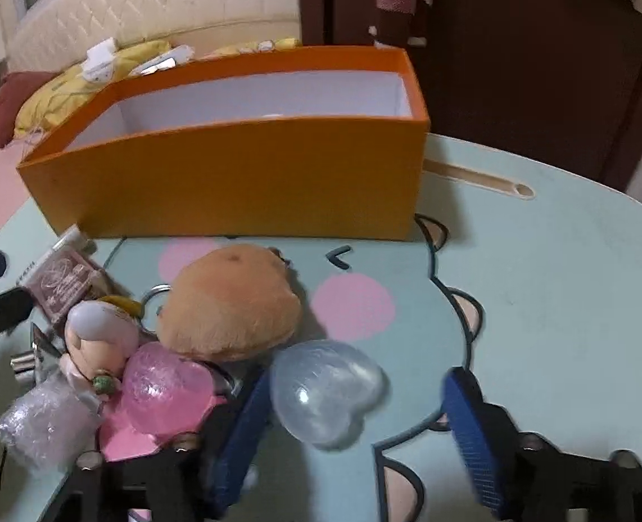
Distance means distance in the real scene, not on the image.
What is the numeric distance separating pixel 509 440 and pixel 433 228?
123 mm

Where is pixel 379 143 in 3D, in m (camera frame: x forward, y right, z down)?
(0.127, 0.022, -0.045)

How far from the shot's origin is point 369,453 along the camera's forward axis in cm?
10.3

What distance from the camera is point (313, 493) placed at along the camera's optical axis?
0.095 metres

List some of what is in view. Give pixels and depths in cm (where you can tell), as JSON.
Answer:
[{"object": "little figurine", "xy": [99, 337], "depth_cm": 10.9}, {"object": "clear heart-shaped capsule", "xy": [326, 393]}, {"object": "crinkled plastic wrap", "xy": [43, 421]}, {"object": "dark door", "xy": [526, 33], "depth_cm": 45.6}, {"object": "brown plush", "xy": [231, 311], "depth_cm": 11.0}, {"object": "pink capsule", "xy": [161, 387], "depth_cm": 10.9}]

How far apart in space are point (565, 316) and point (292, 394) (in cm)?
12.7

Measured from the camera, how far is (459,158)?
0.726ft

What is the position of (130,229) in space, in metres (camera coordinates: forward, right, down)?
(0.179, -0.111, -0.020)

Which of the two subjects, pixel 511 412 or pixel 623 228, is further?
pixel 623 228

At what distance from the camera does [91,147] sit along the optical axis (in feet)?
0.443

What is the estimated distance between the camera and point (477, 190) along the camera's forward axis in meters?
0.196

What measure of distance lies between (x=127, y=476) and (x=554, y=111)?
78.5 cm

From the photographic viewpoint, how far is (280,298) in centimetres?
11.7

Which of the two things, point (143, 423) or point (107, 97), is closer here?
point (143, 423)

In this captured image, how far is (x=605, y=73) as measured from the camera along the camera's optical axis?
0.418 m

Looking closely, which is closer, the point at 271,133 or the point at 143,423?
the point at 143,423

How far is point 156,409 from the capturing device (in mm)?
106

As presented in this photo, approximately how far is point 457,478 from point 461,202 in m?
0.150
